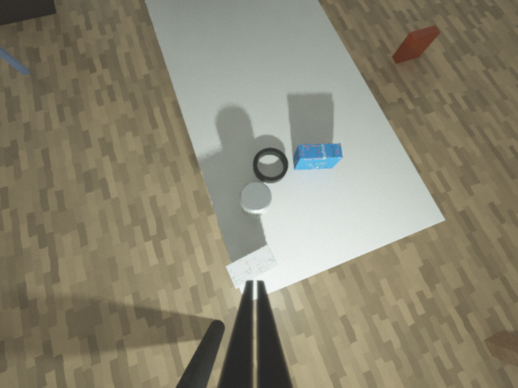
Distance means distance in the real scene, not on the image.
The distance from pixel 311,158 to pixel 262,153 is 0.137 m.
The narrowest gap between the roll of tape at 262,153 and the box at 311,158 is 0.018 m.
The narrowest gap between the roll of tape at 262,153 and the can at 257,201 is 0.036 m.
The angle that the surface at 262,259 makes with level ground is 0 degrees.
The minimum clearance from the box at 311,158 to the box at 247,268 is 0.229 m.
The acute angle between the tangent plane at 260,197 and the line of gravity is 90 degrees.
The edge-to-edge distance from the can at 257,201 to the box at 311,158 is 0.117 m.
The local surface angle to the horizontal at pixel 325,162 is 89 degrees.
